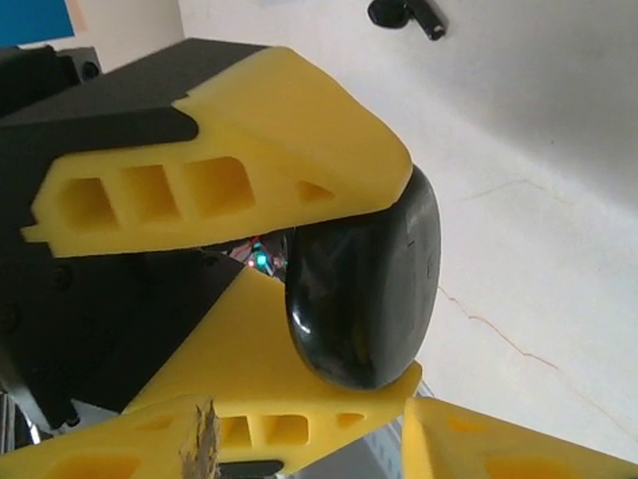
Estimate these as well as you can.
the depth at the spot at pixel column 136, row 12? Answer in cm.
roughly 66.5 cm
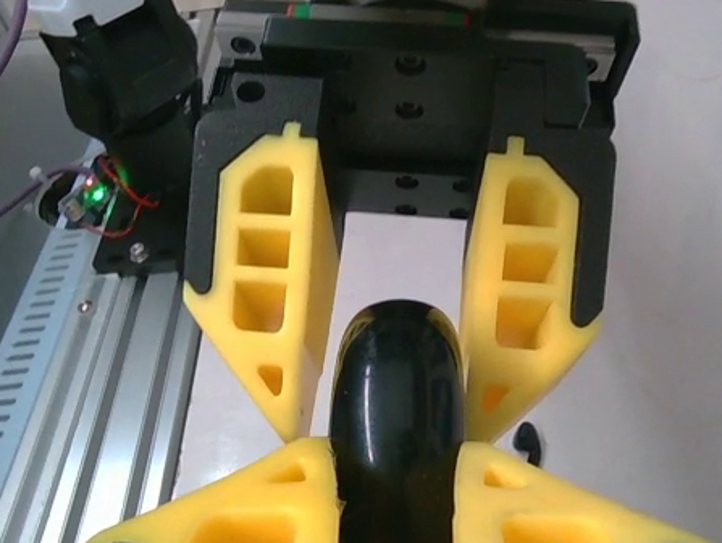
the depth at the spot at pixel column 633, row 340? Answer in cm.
roughly 36.0 cm
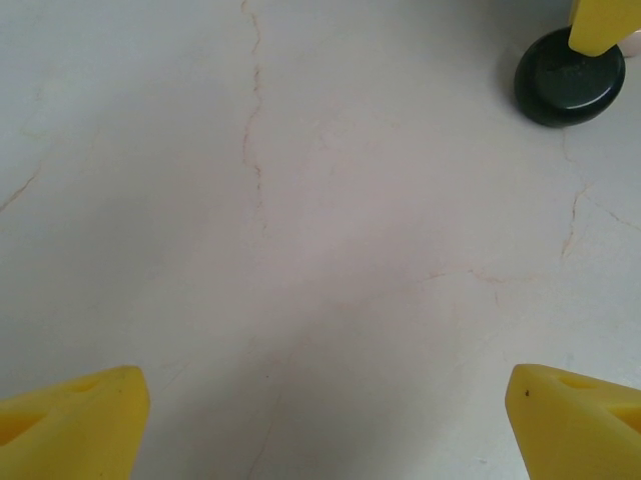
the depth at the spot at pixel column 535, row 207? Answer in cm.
roughly 19.1 cm
